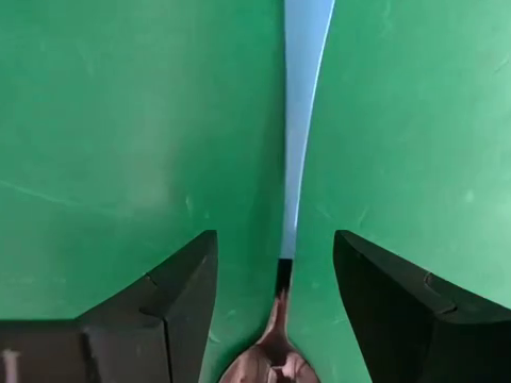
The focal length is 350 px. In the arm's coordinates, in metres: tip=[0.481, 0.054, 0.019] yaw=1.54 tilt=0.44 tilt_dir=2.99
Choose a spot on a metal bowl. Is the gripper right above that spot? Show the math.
Metal bowl: pixel (269, 356)
Going straight down, the gripper lands at: (278, 244)
Error right in the picture ≈ -0.003 m
Error up in the picture ≈ -0.039 m
Picture right, in the arm's axes = (cos(yaw), sin(yaw)) = (cos(1.54), sin(1.54)) = (0.031, 1.000)
Picture up, in the arm's axes = (-sin(yaw), cos(yaw)) = (-1.000, 0.031)
Move = error right × picture right + error up × picture up = -0.003 × (0.031, 1.000) + (-0.039) × (-1.000, 0.031) = (0.039, -0.004) m
Goal = tip + move = (0.481, 0.054) + (0.039, -0.004) = (0.520, 0.050) m
Distance to move = √(0.039² + (-0.004)²) = 0.039 m
Lined up (within 0.02 m)? 0.039 ≥ 0.02, so no
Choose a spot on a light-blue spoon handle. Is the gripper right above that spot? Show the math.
Light-blue spoon handle: pixel (301, 96)
Going straight down, the gripper lands at: (278, 244)
Error right in the picture ≈ 0.007 m
Error up in the picture ≈ 0.052 m
Picture right, in the arm's axes = (cos(yaw), sin(yaw)) = (cos(1.54), sin(1.54)) = (0.031, 1.000)
Picture up, in the arm's axes = (-sin(yaw), cos(yaw)) = (-1.000, 0.031)
Move = error right × picture right + error up × picture up = 0.007 × (0.031, 1.000) + 0.052 × (-1.000, 0.031) = (-0.052, 0.009) m
Goal = tip + move = (0.481, 0.054) + (-0.052, 0.009) = (0.429, 0.063) m
Distance to move = √((-0.052)² + 0.009²) = 0.053 m
Lined up (within 0.02 m)? 0.053 ≥ 0.02, so no
